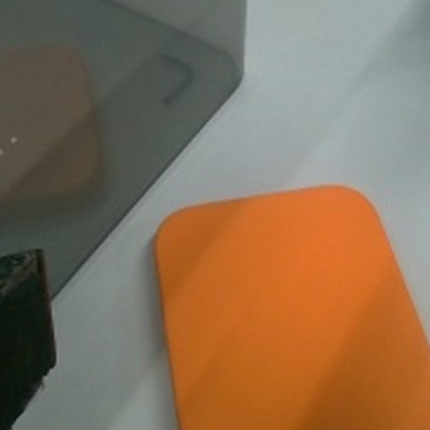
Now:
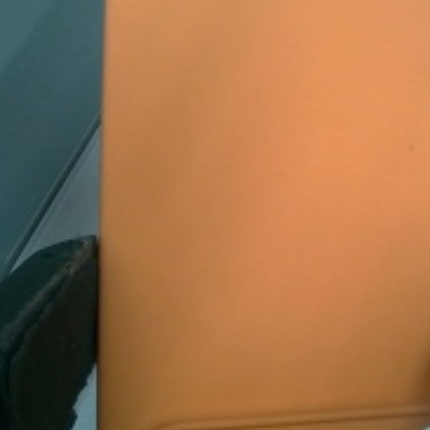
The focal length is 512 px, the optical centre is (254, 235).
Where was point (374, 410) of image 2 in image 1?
out of view
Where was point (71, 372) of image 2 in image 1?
on the gripper
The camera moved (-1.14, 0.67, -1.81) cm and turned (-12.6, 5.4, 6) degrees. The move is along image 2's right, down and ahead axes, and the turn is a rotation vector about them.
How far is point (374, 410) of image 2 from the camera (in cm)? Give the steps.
In image 1: out of view, so can't triangulate
Depth by eye: about 7.8 cm
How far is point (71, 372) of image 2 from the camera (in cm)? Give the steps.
In image 1: it moves with the camera, so can't triangulate
Depth by eye: about 7.7 cm
